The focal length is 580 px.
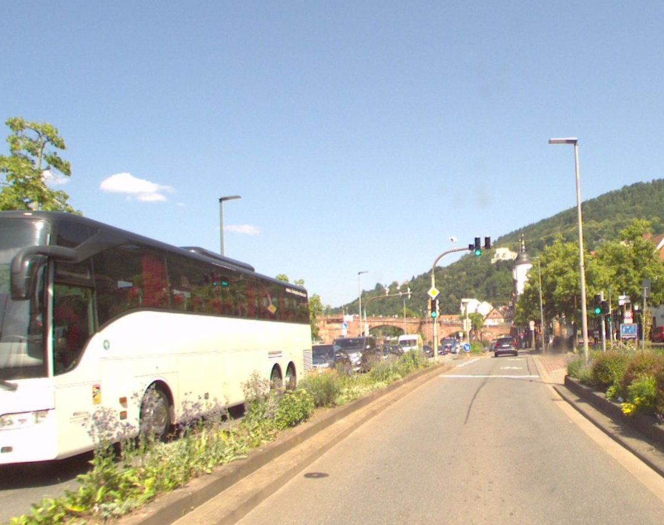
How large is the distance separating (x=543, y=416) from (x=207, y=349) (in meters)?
6.46

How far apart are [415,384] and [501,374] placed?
6040 millimetres

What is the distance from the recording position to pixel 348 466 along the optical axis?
6.79 meters

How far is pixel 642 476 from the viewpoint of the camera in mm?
5492

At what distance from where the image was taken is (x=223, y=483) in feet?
17.5

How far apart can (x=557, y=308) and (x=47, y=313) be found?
47574mm

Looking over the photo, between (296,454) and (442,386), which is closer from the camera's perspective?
(296,454)

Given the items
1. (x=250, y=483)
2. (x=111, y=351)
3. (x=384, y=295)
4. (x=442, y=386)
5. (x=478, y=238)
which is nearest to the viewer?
(x=250, y=483)

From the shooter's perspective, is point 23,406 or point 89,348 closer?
point 23,406

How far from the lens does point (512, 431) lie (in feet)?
28.0

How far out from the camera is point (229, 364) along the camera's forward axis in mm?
12457

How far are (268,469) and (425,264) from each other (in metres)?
21.6

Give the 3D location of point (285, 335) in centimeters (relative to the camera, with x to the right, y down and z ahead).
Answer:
(-118, 204, 1650)

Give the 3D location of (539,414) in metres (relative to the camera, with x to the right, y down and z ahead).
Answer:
(3.92, 2.82, 10.32)

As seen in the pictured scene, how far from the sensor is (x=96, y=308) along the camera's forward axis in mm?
8403

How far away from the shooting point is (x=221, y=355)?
1218 centimetres

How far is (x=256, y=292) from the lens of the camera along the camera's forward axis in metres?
14.9

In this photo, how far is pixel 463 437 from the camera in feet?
27.0

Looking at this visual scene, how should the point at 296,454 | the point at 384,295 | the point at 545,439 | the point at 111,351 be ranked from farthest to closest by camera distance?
the point at 384,295, the point at 111,351, the point at 545,439, the point at 296,454

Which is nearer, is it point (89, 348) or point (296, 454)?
point (296, 454)

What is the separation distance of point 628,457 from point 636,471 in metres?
0.79

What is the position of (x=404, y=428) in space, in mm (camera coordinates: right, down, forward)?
(1193, 2673, 9209)

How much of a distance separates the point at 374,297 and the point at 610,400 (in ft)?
129
